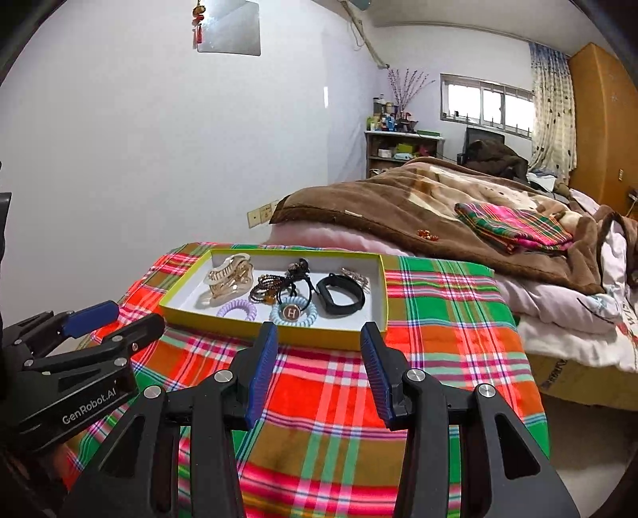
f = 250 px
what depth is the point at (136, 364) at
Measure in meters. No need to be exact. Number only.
0.22

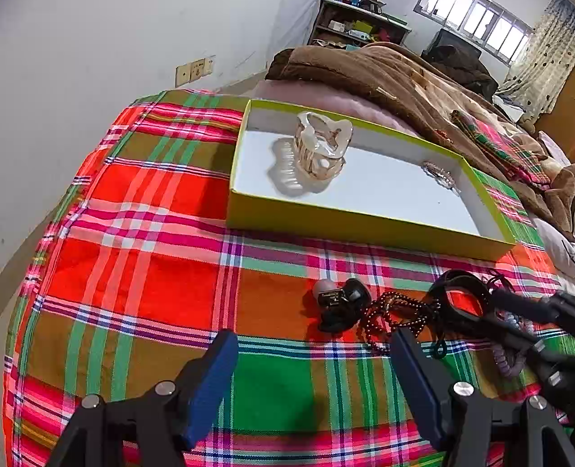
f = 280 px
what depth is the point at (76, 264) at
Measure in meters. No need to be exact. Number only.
0.14

